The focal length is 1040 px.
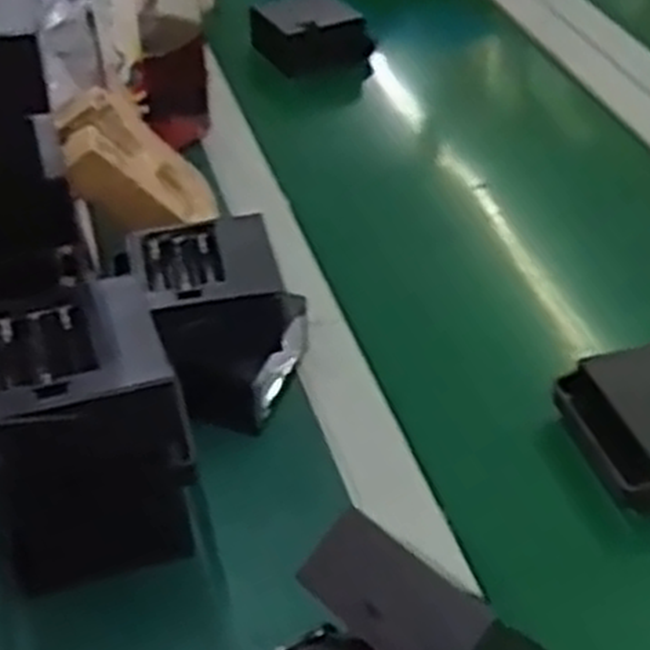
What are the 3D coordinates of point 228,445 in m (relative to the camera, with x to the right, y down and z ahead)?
(-0.056, 0.069, 0.596)

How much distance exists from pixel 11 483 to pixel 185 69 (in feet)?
1.559

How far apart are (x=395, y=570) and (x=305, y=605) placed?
0.538ft

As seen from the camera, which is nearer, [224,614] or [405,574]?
[405,574]

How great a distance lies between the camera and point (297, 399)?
638 mm

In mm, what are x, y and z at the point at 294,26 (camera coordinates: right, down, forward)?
(-28, -274, 966)

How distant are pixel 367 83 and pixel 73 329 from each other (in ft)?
1.905

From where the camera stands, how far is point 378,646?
41.3 cm

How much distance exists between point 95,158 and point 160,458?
25.0 cm

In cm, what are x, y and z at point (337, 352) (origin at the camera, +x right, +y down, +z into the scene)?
(0.8, 1.8, 65.5)

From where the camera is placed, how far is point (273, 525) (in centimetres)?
58.6

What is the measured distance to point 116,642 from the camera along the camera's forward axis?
530mm

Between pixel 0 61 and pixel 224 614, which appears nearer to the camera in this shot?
pixel 0 61

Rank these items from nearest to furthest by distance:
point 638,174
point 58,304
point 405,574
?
point 405,574 < point 58,304 < point 638,174

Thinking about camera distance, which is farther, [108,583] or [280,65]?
[280,65]

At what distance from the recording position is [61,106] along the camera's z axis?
70.6cm

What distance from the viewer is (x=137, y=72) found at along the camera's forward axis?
811mm

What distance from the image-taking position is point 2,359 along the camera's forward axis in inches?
20.01

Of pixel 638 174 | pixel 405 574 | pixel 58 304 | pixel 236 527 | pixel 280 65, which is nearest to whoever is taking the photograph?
pixel 405 574

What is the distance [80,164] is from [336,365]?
20.7 centimetres

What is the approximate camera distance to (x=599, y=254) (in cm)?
192.2

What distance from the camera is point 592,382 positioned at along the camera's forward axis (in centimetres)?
60.1

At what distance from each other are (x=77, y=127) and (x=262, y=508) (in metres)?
0.284
